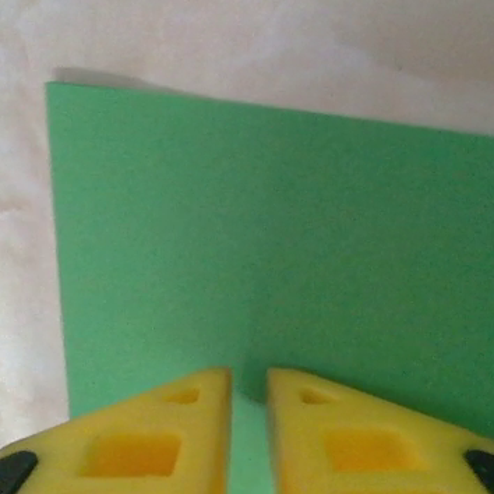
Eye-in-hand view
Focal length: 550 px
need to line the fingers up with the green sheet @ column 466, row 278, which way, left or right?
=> Right.
